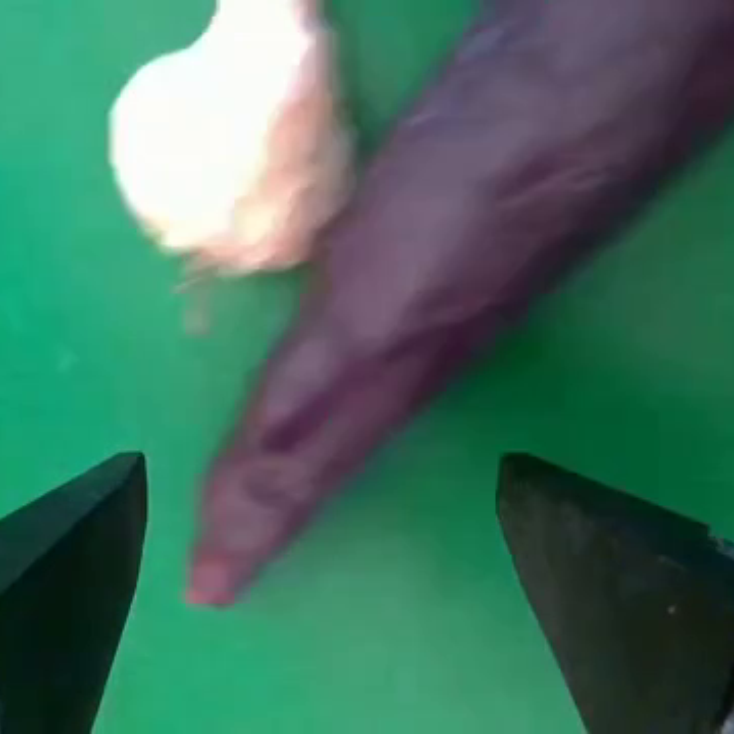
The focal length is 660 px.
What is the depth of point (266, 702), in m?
0.141
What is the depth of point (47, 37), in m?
0.147
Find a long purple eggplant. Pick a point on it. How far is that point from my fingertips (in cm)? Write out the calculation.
Where the fingertips would meet: at (333, 491), depth ≈ 11.0 cm
Long purple eggplant: at (590, 88), depth ≈ 8.2 cm
Ahead = object depth − fingertip depth = 8.2 − 11.0 = -2.8 cm
Right of the fingertips ≈ 3.0 cm
Down from the fingertips ≈ -5.5 cm
Total distance = √(ahead² + right² + down²) = √((-2.8)² + 3.0² + (-5.5)²) = 6.9 cm
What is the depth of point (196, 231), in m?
0.108
